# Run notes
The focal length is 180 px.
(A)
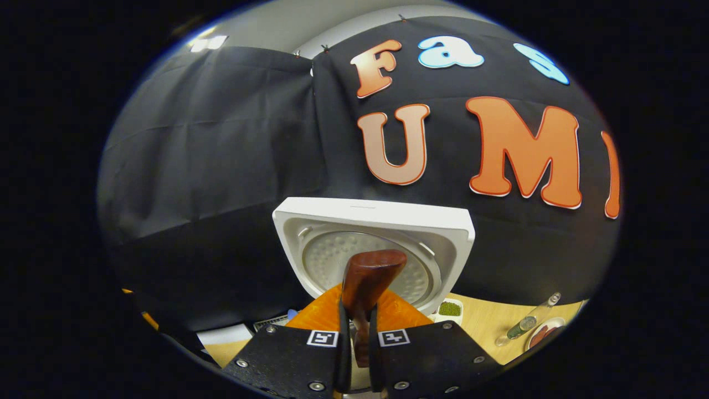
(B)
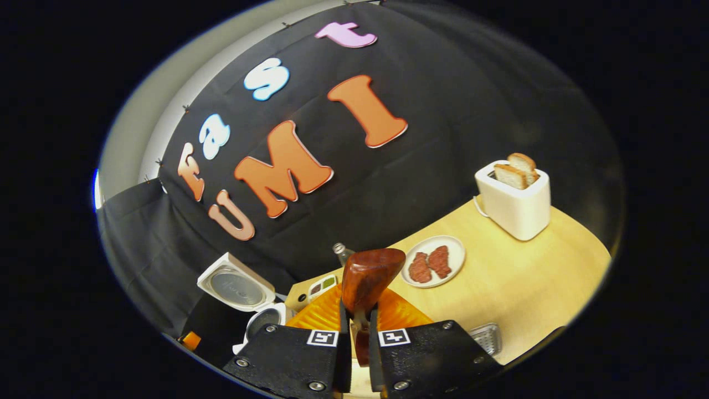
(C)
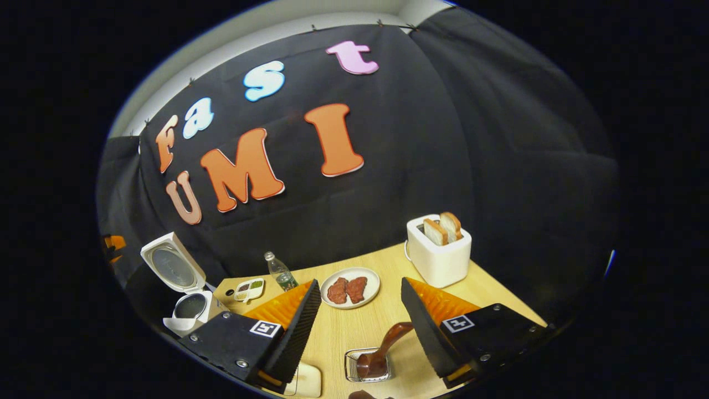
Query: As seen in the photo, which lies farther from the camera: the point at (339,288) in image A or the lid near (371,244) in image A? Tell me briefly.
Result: The lid near (371,244) in image A, I'd say.
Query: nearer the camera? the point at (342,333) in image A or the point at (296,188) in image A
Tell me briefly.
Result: The point at (342,333) in image A is closer to the camera.
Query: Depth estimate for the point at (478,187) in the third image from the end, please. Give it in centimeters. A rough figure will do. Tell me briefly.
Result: Roughly 40 cm from the viewpoint.
